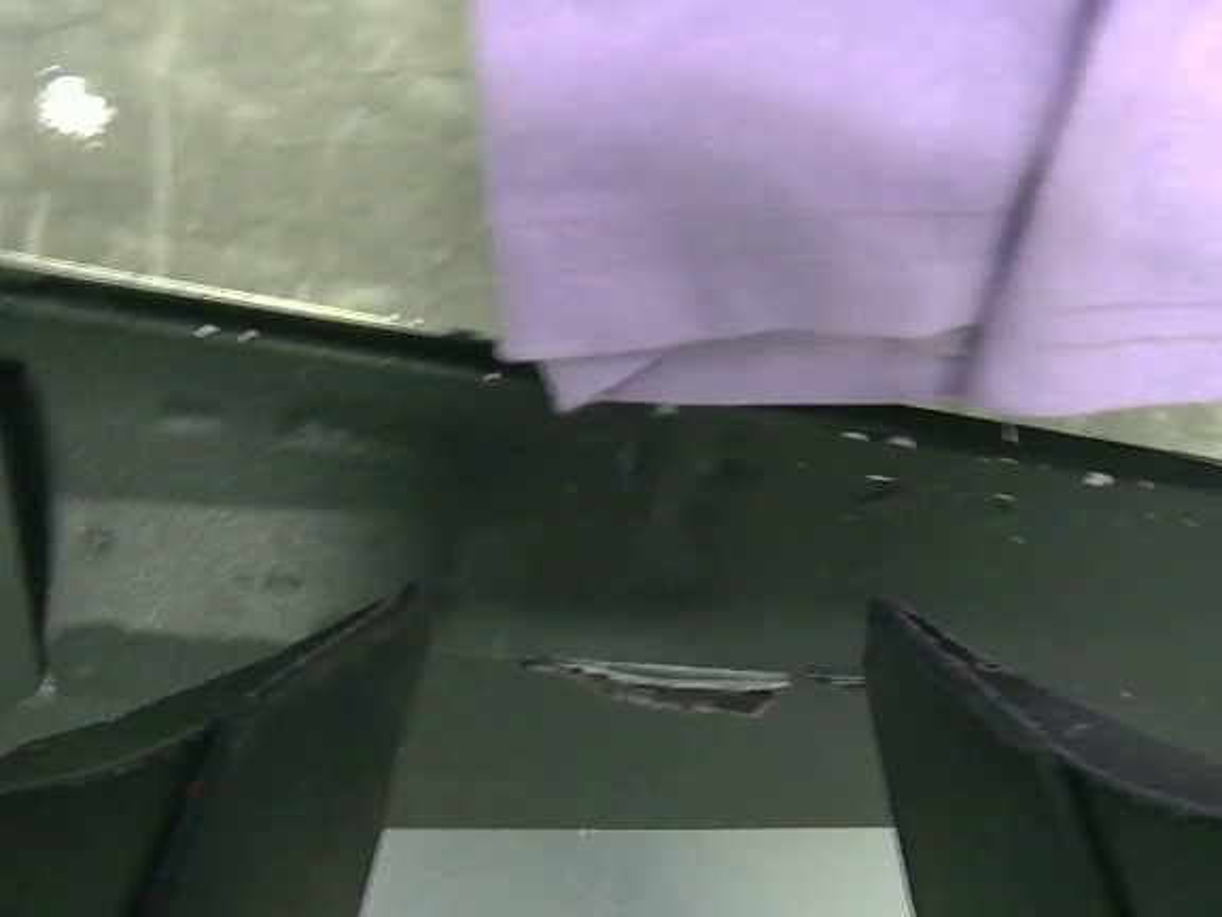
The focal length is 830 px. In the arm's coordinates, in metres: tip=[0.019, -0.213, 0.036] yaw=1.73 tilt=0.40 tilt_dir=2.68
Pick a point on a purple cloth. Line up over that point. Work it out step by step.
Purple cloth: at (737, 189)
Spot straight below the gripper: (617, 534)
Gap right in the image ≈ 0.017 m
Gap up in the image ≈ 0.069 m
Image right, in the arm's axes = (cos(yaw), sin(yaw)) = (cos(1.73), sin(1.73)) = (-0.159, 0.987)
Image up, in the arm's axes = (-sin(yaw), cos(yaw)) = (-0.987, -0.159)
Move = gap right × image right + gap up × image up = 0.017 × (-0.159, 0.987) + 0.069 × (-0.987, -0.159) = (-0.071, 0.006) m
New position = tip + move = (0.019, -0.213) + (-0.071, 0.006) = (-0.052, -0.207) m
Distance to move = √((-0.071)² + 0.006²) = 0.071 m
Lined up before the move (within 0.02 m)? 0.071 ≥ 0.02, so no
